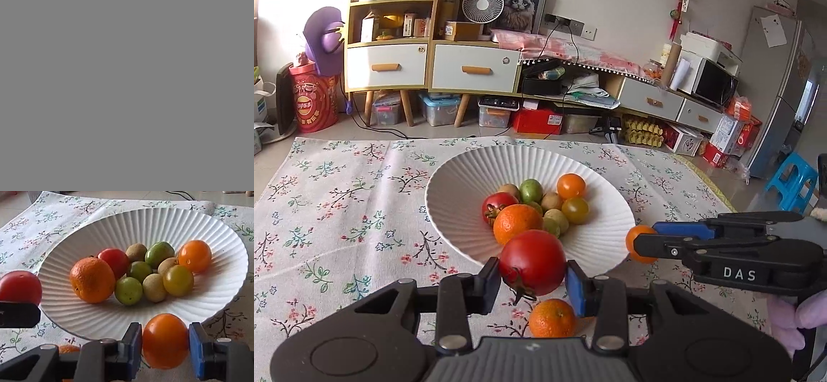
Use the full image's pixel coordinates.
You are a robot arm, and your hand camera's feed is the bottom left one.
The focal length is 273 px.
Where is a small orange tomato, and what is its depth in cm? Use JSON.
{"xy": [165, 339], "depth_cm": 12.7}
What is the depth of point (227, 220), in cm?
37.3
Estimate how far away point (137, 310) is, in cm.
24.7
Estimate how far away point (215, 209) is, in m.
0.406
